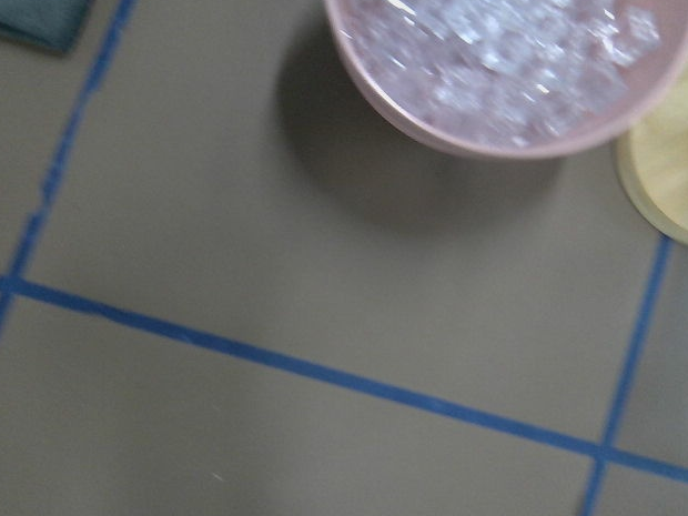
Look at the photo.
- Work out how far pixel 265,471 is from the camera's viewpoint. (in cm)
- I'd say 31.9 cm.
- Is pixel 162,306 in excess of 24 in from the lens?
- No
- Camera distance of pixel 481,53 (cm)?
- Roughly 29.2 cm from the viewpoint.
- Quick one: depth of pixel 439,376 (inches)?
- Somewhere near 13.1 in.
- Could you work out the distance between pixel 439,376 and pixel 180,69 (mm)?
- Just about 258 mm.
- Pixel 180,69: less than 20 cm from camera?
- No
